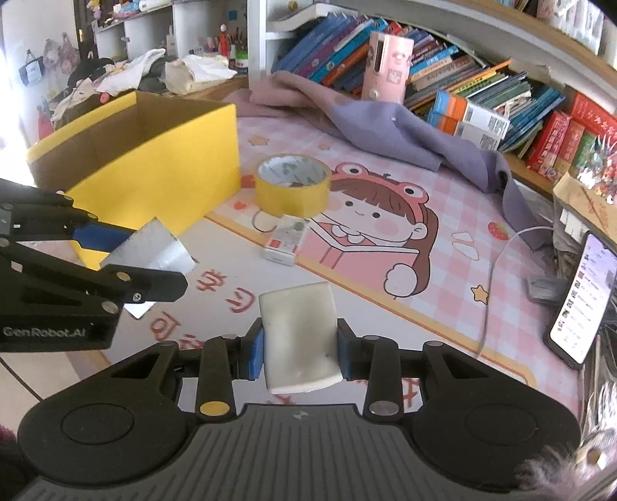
Which is at less depth: the point at x=198, y=316 or the point at x=234, y=221? Tell me briefly.
=> The nearer one is the point at x=198, y=316.
Which is at less depth: the point at x=324, y=347 or the point at x=536, y=222? Tell me briefly.
=> The nearer one is the point at x=324, y=347.
Which is at less depth: the point at x=448, y=282 or the point at x=157, y=392? Tell me briefly.
=> The nearer one is the point at x=157, y=392.
Depth to the point at x=408, y=286, please. Measure in centimetres. Roughly is fine. Tell me briefly.
=> Approximately 27 centimetres.
So how far is the point at x=234, y=221 from the point at x=448, y=282 (centimetres)? Roughly is fine. Tell me briefly.
=> Somewhere around 24 centimetres.
In the actual world, the point at x=324, y=347 is how far from the point at x=536, y=222 (centimetres)? Roughly is fine. Tell me briefly.
=> The distance is about 43 centimetres.
Can you measure the point at x=157, y=392 to the point at x=198, y=316 (centimetres)? Roughly is fine. Tell me briefly.
=> The distance is about 19 centimetres.
